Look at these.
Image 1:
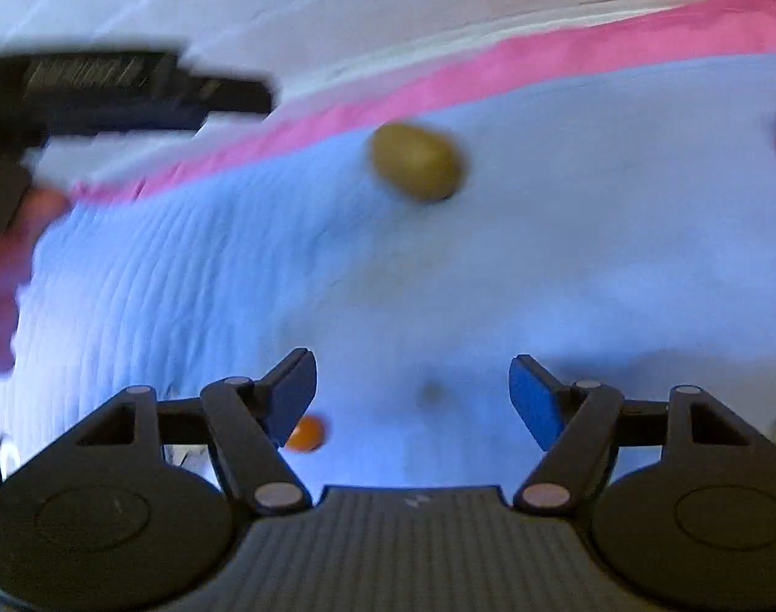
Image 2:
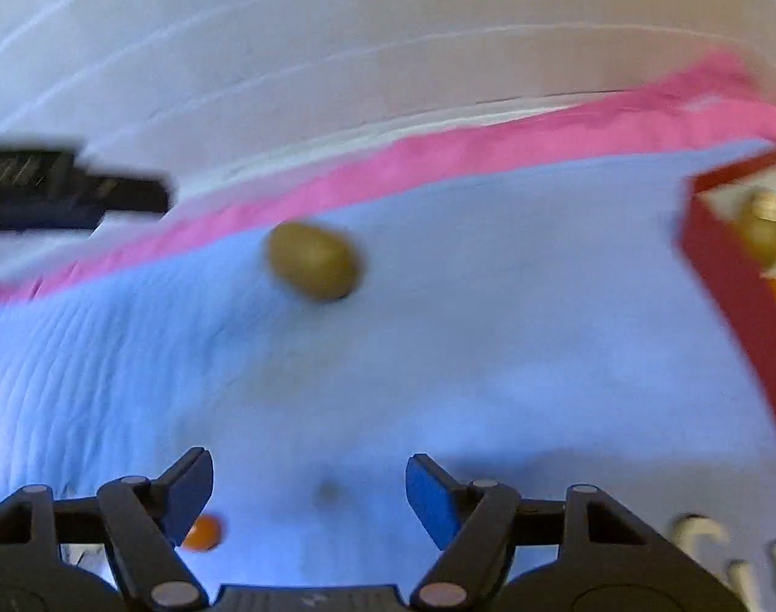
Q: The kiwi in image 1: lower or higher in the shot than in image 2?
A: higher
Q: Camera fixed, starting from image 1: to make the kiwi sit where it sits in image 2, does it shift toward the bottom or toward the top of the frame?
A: toward the bottom
